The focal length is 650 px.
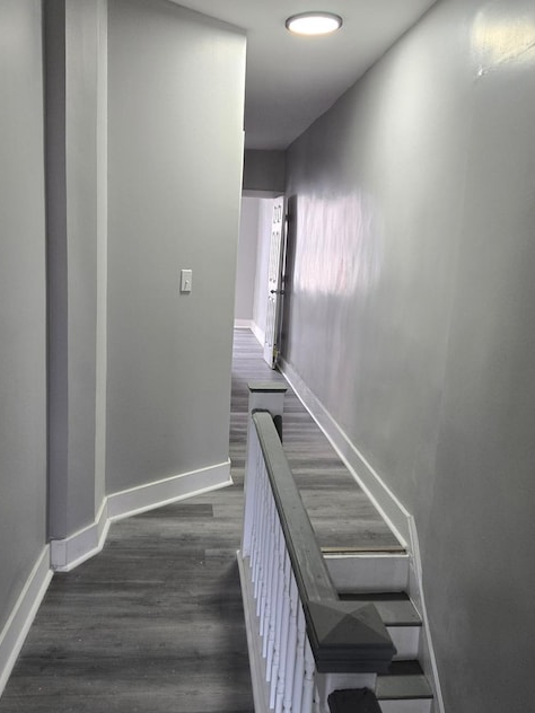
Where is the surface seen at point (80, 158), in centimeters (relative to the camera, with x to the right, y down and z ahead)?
(-75, -79, 262)

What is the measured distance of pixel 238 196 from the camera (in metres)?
3.60

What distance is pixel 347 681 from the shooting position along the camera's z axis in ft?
3.41

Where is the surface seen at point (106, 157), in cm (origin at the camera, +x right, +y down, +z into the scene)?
(-73, -90, 297)

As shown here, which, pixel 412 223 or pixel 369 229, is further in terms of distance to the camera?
pixel 369 229

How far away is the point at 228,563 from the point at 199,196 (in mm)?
1851

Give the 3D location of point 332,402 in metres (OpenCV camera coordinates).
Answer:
(0.48, 0.34, 4.83)

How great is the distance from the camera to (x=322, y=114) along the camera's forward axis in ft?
18.1

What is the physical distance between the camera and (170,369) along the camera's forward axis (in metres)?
3.48

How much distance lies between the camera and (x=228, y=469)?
3.95 meters

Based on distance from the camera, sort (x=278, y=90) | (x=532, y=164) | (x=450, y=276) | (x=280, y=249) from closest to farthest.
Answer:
1. (x=532, y=164)
2. (x=450, y=276)
3. (x=278, y=90)
4. (x=280, y=249)

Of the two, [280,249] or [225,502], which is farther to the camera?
[280,249]

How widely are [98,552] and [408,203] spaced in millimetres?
2263

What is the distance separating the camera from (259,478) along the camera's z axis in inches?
98.2

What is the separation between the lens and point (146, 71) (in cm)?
308

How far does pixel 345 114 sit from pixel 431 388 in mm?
2640

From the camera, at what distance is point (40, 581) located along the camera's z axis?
2629 millimetres

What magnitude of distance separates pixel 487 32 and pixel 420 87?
73 centimetres

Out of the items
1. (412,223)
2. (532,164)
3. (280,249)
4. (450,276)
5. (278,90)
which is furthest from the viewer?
(280,249)

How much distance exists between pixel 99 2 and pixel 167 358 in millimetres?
1649

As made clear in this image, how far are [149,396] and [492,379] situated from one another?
1.81m

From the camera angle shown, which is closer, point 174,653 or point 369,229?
point 174,653

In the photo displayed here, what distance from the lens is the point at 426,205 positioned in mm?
3024
